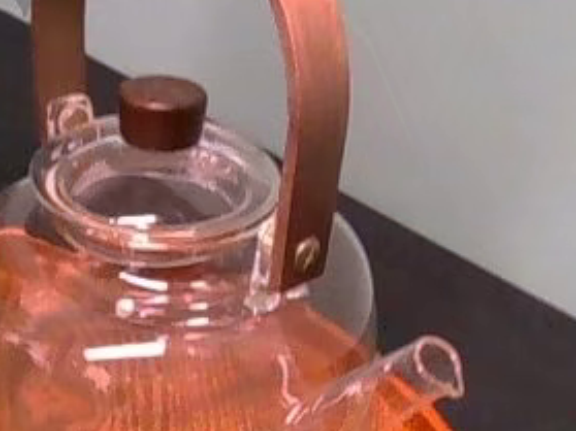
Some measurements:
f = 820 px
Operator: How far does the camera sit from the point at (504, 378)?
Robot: 13.6 inches
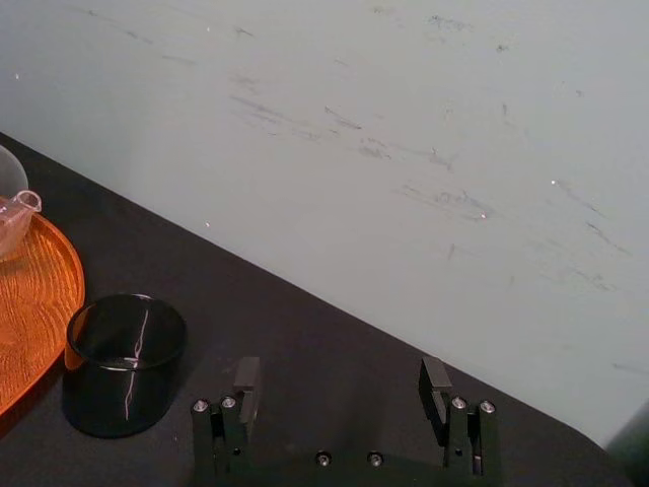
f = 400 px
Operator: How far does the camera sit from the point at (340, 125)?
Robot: 15.2 inches
